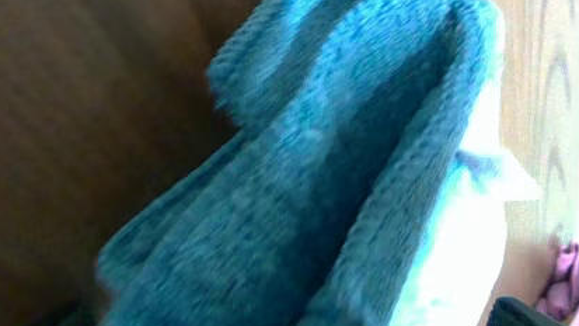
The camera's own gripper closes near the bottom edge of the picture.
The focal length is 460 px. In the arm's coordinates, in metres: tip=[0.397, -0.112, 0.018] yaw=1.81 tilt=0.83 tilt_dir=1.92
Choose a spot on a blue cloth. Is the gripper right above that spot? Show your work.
Blue cloth: at (254, 270)
Where the gripper would land: (277, 322)
Offset right in the image ≈ -0.006 m
Offset up in the image ≈ 0.016 m
Image right, in the arm's axes = (cos(yaw), sin(yaw)) = (cos(1.81), sin(1.81)) = (-0.237, 0.972)
Image up, in the arm's axes = (-sin(yaw), cos(yaw)) = (-0.972, -0.237)
Move = offset right × image right + offset up × image up = -0.006 × (-0.237, 0.972) + 0.016 × (-0.972, -0.237) = (-0.014, -0.010) m
Goal = tip + move = (0.397, -0.112) + (-0.014, -0.010) = (0.383, -0.122) m
Length of the move = √((-0.014)² + (-0.010)²) = 0.017 m
Lined up (within 0.02 m)? 0.017 < 0.02, so yes
